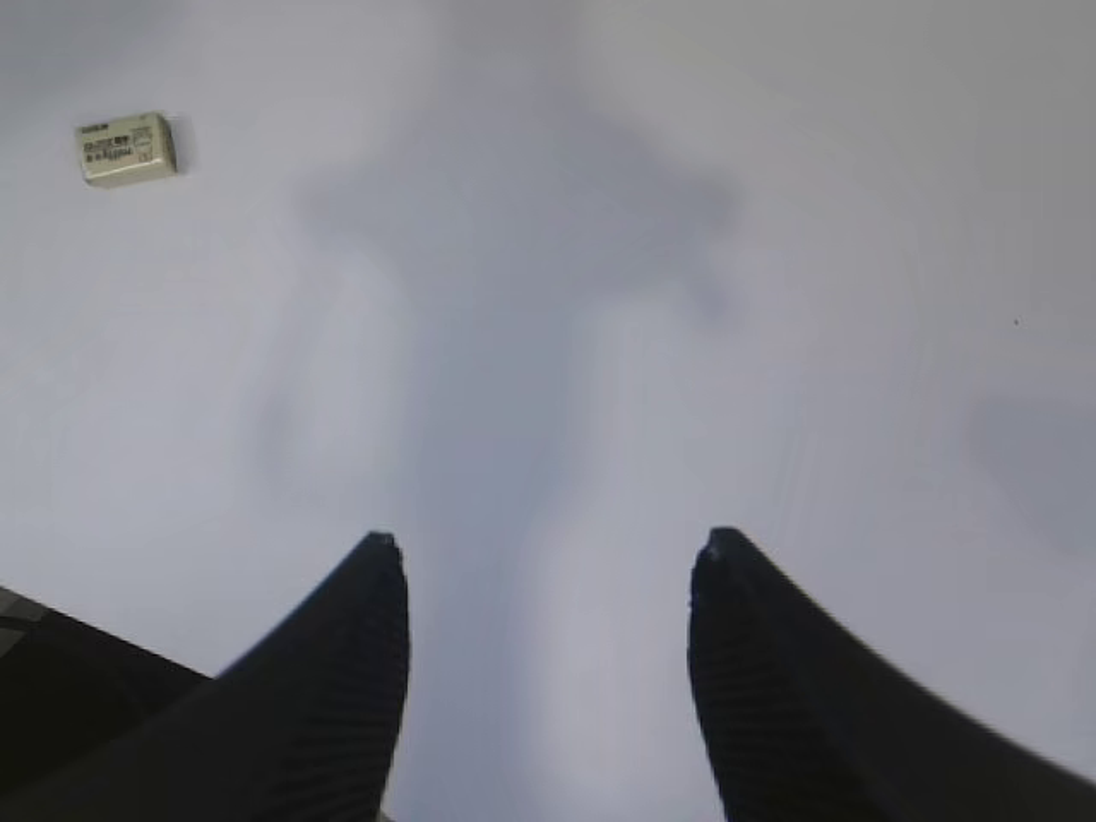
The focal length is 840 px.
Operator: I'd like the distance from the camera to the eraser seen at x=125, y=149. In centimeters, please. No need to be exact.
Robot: 33
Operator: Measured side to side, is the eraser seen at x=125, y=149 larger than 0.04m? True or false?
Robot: False.
